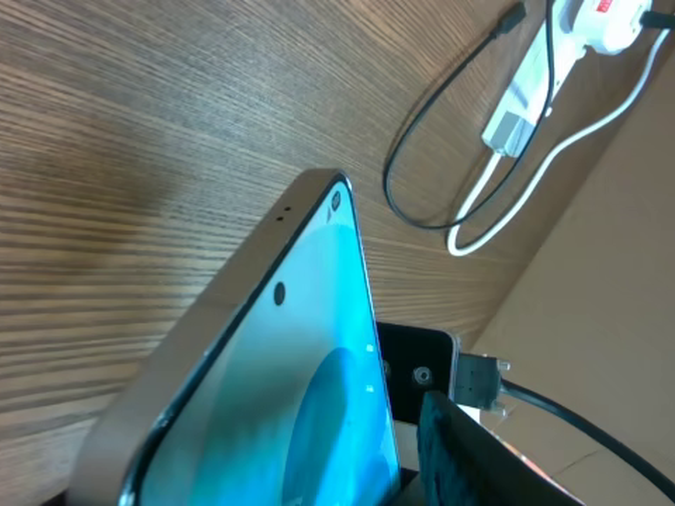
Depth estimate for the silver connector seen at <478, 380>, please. 193 mm.
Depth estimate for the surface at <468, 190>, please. 451 mm.
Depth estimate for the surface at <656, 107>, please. 693 mm.
